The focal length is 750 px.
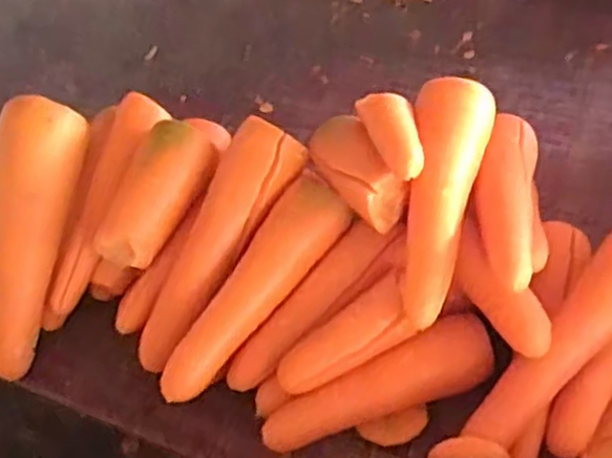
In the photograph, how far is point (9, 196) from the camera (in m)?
0.630

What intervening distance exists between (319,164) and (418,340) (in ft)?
0.517

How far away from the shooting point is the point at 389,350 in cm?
54.2

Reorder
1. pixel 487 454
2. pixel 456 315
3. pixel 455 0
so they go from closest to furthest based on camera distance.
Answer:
pixel 487 454 → pixel 456 315 → pixel 455 0

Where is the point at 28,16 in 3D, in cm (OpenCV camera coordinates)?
(-41.6, -32.1, 111.4)

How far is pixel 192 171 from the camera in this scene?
617 mm

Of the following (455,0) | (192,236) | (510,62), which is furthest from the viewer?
(455,0)

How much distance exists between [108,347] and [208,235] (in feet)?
0.415

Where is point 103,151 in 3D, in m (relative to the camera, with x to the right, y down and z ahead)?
(-0.178, -0.069, 0.658)

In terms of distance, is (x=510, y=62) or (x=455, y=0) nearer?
(x=510, y=62)

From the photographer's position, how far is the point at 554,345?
51.9cm

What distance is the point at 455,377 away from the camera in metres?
0.548

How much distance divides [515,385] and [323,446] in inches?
5.71

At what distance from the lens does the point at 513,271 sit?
484 millimetres

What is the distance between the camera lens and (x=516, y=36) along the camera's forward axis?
0.931 metres

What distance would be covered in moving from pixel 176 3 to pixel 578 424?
2.773 ft

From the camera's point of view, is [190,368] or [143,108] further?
[143,108]

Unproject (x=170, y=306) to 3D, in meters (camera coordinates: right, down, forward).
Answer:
(-0.105, 0.060, 0.591)

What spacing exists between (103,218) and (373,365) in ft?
0.834

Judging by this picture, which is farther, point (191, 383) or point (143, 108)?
point (143, 108)

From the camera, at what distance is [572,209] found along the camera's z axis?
684 millimetres

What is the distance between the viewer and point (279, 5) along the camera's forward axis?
3.495 ft

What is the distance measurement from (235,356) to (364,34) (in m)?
0.550
